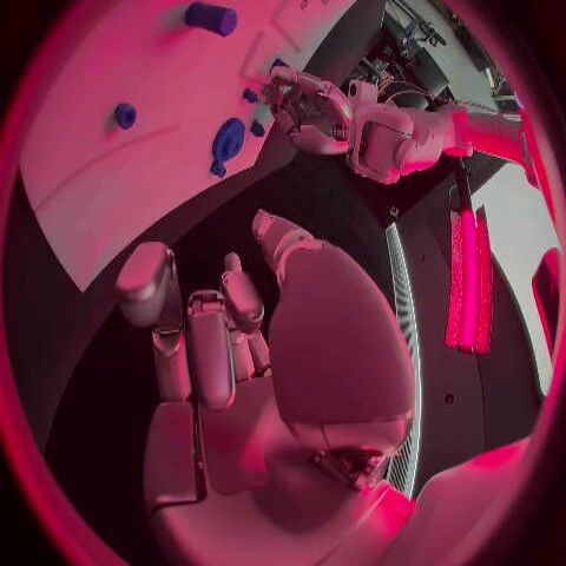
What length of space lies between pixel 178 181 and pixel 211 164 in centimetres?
6.5

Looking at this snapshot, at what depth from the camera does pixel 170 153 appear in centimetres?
12.7

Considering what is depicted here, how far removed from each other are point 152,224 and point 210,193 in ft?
0.470

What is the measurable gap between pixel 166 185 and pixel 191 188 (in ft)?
0.188

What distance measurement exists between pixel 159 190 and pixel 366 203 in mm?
2720

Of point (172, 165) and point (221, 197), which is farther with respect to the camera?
point (221, 197)

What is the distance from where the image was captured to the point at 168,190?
163 mm

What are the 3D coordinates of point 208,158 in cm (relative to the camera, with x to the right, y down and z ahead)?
(-10.6, -14.9, 19.6)

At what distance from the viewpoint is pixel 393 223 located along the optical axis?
2232 mm

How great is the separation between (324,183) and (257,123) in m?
1.633

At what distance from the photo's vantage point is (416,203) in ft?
6.545

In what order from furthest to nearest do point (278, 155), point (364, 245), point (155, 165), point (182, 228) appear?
point (364, 245) > point (278, 155) > point (182, 228) > point (155, 165)

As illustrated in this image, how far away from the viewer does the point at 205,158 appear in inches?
7.51

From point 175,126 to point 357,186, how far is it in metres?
2.663

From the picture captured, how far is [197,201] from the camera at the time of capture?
0.259 metres

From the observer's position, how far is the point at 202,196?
0.861ft

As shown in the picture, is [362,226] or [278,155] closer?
[278,155]

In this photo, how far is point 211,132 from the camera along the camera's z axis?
162mm

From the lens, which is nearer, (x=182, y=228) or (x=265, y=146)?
(x=182, y=228)

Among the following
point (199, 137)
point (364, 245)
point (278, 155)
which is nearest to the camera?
point (199, 137)

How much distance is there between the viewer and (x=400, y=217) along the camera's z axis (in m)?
2.185

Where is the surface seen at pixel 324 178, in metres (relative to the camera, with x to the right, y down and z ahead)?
(0.532, -0.977, 1.663)

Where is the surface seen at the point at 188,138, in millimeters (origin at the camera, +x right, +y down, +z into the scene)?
(-105, -133, 135)
